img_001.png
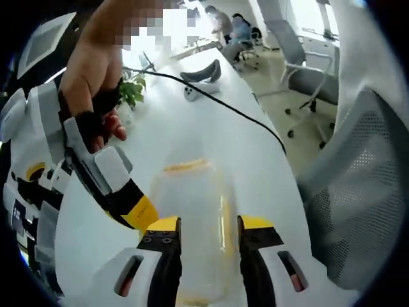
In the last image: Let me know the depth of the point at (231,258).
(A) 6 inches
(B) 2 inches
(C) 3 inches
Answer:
A
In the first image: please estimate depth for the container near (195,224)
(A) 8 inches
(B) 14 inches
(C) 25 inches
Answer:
A
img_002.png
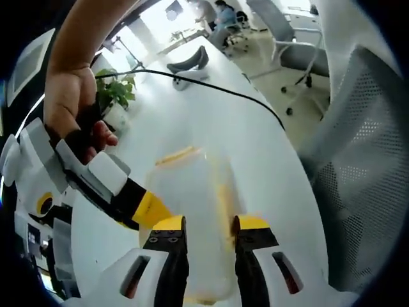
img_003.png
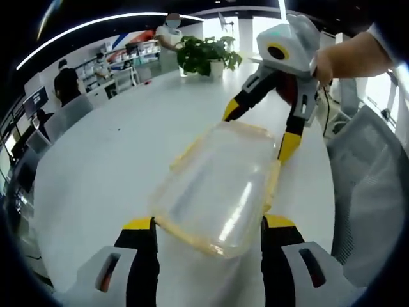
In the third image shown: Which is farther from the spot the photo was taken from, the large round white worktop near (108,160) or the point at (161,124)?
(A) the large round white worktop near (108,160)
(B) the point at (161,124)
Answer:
B
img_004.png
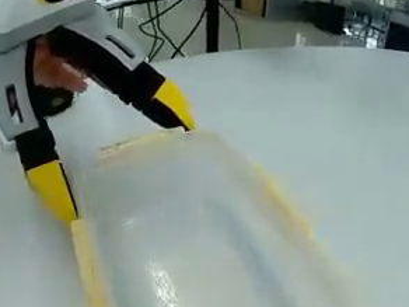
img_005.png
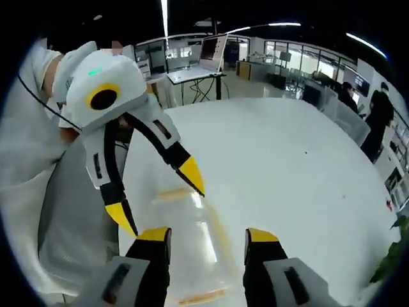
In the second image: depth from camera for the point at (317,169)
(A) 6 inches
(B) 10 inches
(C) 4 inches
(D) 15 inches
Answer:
A
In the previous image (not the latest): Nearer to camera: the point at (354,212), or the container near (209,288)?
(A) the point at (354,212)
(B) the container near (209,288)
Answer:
B
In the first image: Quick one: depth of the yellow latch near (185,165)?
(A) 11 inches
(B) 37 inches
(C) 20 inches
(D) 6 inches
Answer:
A
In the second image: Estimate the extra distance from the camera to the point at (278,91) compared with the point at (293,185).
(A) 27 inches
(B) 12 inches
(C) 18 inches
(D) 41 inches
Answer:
D
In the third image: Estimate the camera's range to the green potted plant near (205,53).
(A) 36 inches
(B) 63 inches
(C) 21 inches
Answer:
C
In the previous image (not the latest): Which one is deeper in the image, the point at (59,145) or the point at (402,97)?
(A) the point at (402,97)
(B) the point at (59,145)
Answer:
A
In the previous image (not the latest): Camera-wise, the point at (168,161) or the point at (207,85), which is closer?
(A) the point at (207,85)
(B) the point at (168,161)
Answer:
B
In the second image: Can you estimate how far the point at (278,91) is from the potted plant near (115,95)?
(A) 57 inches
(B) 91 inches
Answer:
A
